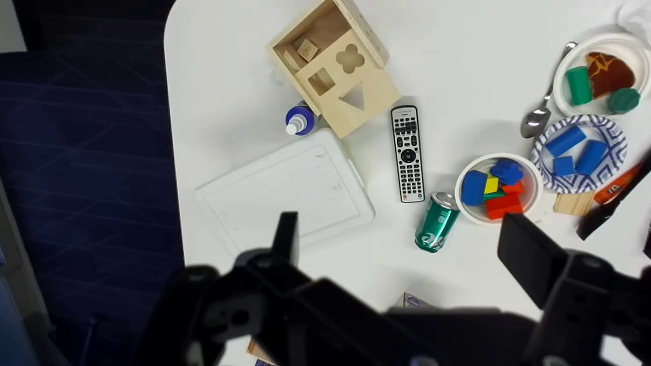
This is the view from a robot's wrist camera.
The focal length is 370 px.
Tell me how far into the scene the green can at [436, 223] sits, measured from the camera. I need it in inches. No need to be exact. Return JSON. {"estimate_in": 30}
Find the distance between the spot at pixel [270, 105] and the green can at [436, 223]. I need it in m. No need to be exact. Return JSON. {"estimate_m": 0.42}
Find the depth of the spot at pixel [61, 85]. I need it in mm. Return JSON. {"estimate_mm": 1669}
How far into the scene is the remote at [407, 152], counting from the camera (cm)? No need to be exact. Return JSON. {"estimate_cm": 77}
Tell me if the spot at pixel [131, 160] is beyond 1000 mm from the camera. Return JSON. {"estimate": true}
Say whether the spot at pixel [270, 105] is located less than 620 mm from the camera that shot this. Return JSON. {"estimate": false}
